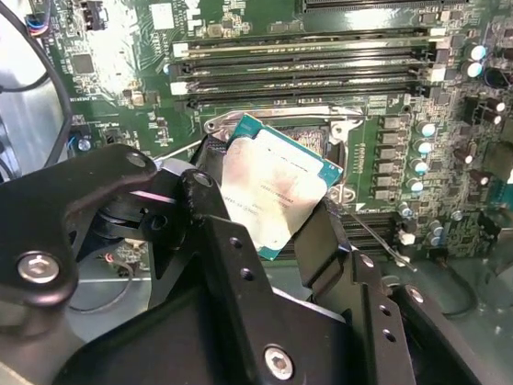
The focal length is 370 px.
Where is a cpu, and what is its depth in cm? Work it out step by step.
Position in the image: (275, 194)
Endpoints: (226, 150), (307, 217)
Span in pixels = sqrt((307 - 226)^2 + (217 - 150)^2) = 105 px
True span ≈ 4.4 cm
Distance from the camera = focal length * true span / span in pixels = 370 * 4.4 / 105 = 15.5 cm
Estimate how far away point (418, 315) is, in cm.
10.8
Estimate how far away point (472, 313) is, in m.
0.24
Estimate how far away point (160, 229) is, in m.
0.11
